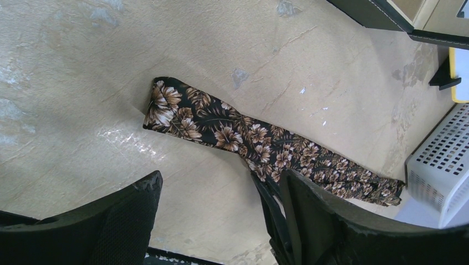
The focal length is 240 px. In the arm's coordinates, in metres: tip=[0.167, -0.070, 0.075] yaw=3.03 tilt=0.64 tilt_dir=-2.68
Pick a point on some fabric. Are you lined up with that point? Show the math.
Fabric: pixel (188, 115)
Going straight down, the gripper lands at: (188, 134)
Gap right in the picture ≈ 0.002 m
Gap up in the picture ≈ 0.016 m
Picture right, in the arm's axes = (cos(yaw), sin(yaw)) = (cos(3.03), sin(3.03)) = (-0.994, 0.111)
Picture up, in the arm's axes = (-sin(yaw), cos(yaw)) = (-0.111, -0.994)
Move = gap right × picture right + gap up × picture up = 0.002 × (-0.994, 0.111) + 0.016 × (-0.111, -0.994) = (-0.004, -0.016) m
New position = tip + move = (0.167, -0.070) + (-0.004, -0.016) = (0.163, -0.086) m
Length of the move = √((-0.004)² + (-0.016)²) = 0.016 m
Lined up (within 0.02 m)? 0.016 < 0.02, so yes
